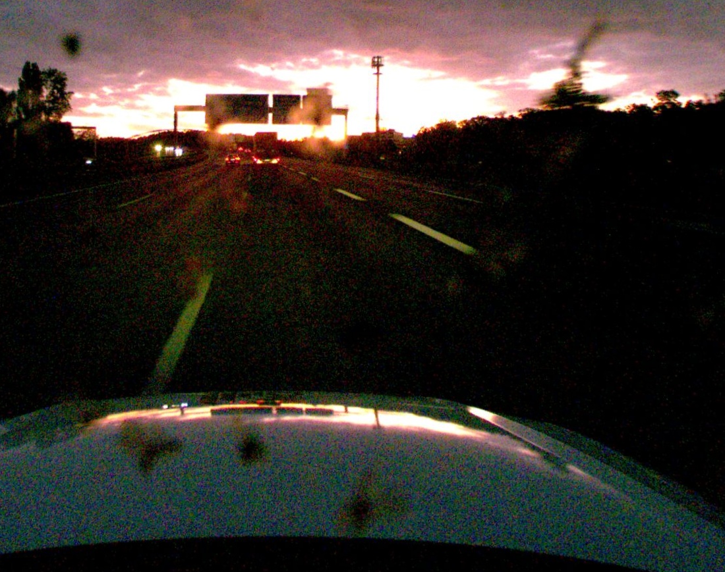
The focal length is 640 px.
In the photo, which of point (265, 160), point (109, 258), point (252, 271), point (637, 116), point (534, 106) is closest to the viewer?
point (252, 271)

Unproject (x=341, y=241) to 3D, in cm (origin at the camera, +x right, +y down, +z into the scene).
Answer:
(-38, -73, 1116)

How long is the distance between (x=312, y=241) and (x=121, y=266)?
3632mm

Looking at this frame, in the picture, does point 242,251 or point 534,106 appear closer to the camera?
point 242,251

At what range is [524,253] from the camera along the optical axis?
10.2 metres

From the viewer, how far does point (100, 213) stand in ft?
52.5

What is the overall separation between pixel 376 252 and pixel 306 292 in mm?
3052

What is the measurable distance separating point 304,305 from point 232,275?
1811 millimetres

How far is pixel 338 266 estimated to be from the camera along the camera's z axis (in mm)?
8812

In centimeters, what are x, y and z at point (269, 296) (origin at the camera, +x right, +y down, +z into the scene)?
(-100, 13, 691)

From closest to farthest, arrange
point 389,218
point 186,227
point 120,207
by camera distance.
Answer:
point 186,227, point 389,218, point 120,207

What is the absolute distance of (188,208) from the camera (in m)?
17.8

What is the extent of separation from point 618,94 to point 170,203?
27.5 metres

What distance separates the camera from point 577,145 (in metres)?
36.3

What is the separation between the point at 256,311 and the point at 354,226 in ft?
24.8

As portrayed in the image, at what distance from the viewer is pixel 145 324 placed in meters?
5.72

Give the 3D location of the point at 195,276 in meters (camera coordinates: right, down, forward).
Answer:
(-2.06, -0.07, 7.82)

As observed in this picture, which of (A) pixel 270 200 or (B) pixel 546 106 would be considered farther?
(B) pixel 546 106

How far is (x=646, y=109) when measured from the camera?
36.6 metres

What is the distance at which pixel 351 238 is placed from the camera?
1160cm

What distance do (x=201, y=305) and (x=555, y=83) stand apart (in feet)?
112

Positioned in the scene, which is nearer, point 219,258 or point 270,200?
point 219,258

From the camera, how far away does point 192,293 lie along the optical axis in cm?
692
